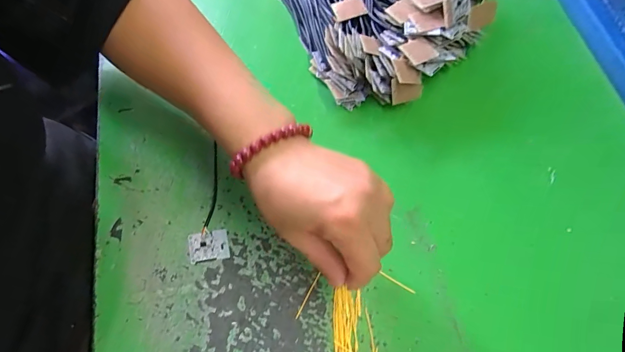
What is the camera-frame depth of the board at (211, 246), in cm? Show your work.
Opposite edges: (188, 249), (229, 243)
True size across the view ≈ 3.4 cm
Size in the image = √((229 - 188)² + (249 - 243)²) = 41 px
Focal length ≈ 350 px
Depth = focal length × true size / size in the image = 350 × 3.4 / 41 = 29.0 cm
